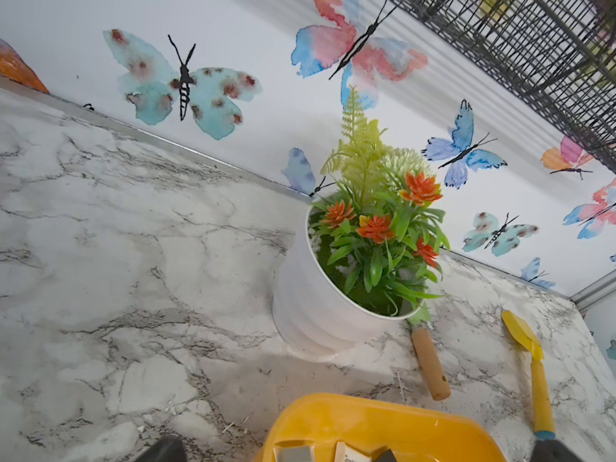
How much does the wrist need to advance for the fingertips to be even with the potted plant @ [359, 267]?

0.193 m

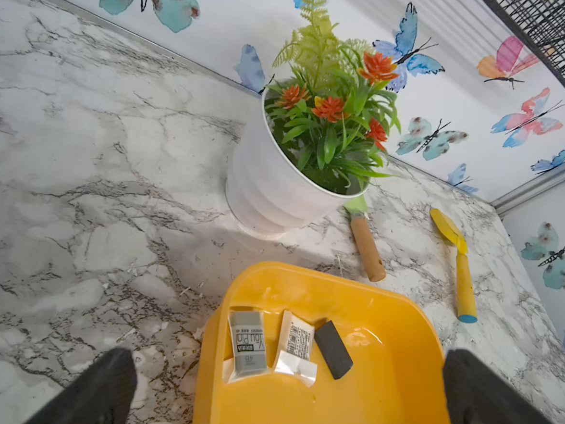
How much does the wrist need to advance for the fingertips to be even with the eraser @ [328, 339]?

0.158 m

